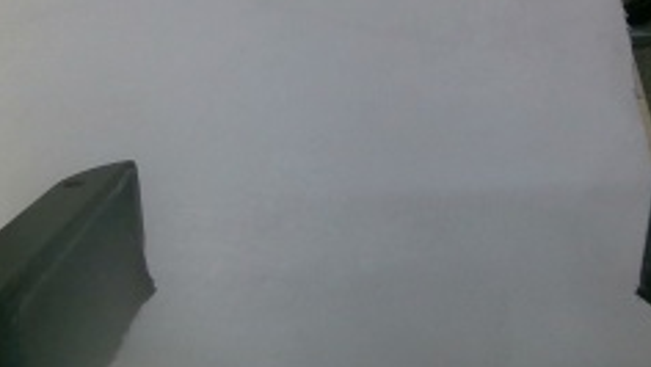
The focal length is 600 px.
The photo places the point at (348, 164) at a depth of 17.3 cm.
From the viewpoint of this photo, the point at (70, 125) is 20.9 cm away.
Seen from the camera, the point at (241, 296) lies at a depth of 14.9 cm.
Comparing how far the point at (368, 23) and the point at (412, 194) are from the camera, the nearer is the point at (412, 194).
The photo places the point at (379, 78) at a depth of 19.8 cm.
